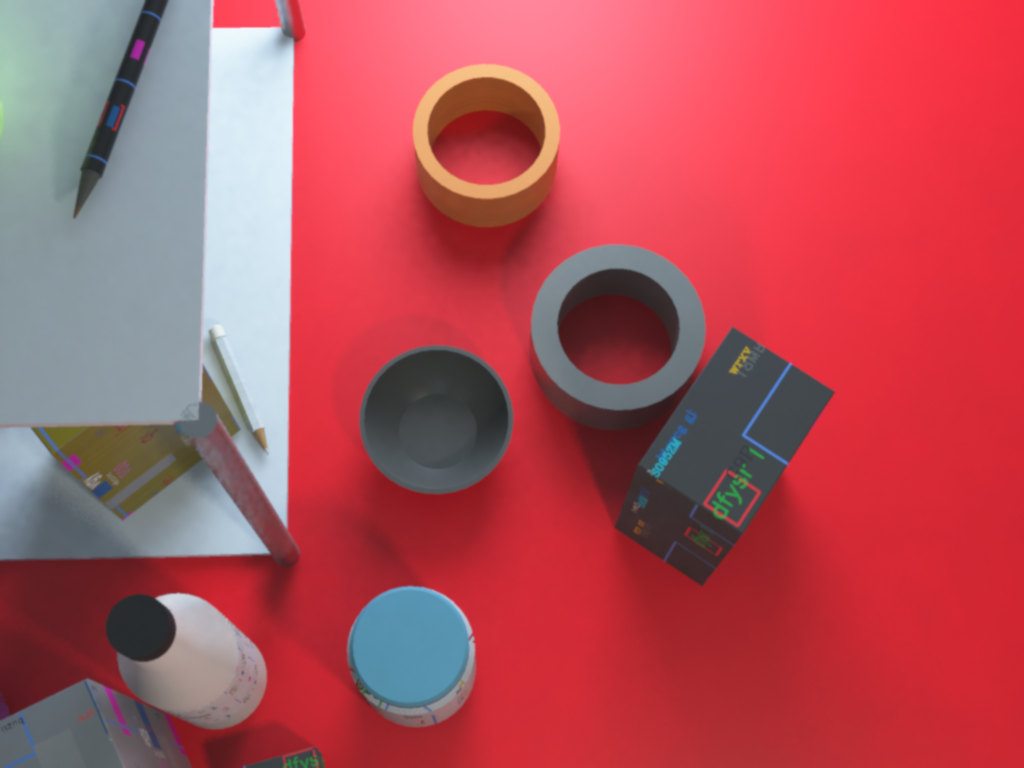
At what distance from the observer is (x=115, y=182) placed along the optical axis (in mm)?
725

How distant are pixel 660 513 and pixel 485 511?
0.14 metres

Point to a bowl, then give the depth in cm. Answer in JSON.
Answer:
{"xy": [436, 419], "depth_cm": 102.1}

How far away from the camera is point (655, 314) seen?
3.436 feet

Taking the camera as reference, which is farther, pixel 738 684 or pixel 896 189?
pixel 896 189

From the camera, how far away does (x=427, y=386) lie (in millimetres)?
1023

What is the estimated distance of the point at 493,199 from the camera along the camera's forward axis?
101.9 cm

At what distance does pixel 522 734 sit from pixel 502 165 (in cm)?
37.3

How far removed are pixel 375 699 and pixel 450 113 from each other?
40.2cm

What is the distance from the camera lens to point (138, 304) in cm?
70.9

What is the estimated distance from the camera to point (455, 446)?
1016 millimetres

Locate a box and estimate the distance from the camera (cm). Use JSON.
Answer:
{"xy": [720, 455], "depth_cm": 84.9}

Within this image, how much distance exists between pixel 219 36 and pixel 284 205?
0.437ft

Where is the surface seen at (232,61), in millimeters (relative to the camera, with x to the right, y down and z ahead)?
(-189, -218, 1088)

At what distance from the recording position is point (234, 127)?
1.07 meters

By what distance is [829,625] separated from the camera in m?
0.99

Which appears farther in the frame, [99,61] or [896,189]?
[896,189]

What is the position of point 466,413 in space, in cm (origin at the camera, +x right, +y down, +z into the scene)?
(-2.9, 1.9, 102.2)

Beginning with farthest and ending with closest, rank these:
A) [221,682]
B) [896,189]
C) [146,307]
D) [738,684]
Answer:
[896,189]
[738,684]
[221,682]
[146,307]
